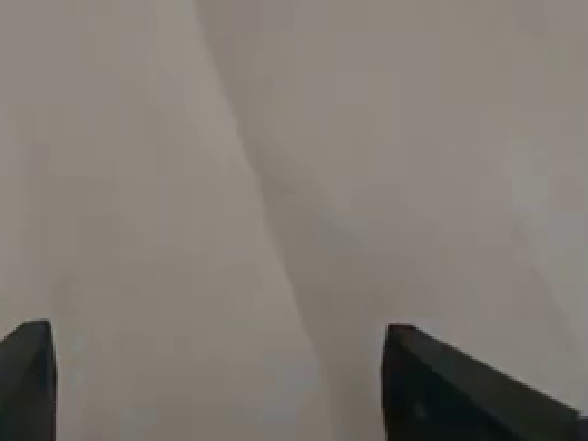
Does point 546,87 fall at a range of less than 0.1 metres from the camera?
[a] Yes
[b] No
b
What is the distance between the camera and point 208,272?
[a] 0.239 metres
[b] 0.543 metres
[c] 0.159 metres
[d] 0.361 metres
c
distance from camera to point 14,275?
[a] 0.312 metres
[b] 0.160 metres
b
Along the camera's depth axis, how much farther is point 457,168 than point 442,426?
[a] 0.035 metres
[b] 0.009 metres
[c] 0.017 metres
[d] 0.070 metres
d
please estimate depth for point 23,74
[a] 0.064 metres
[b] 0.039 metres
[c] 0.172 metres
[d] 0.105 metres
c
Distance from camera to point 277,183: does it exceed 0.25 metres?
[a] Yes
[b] No
b
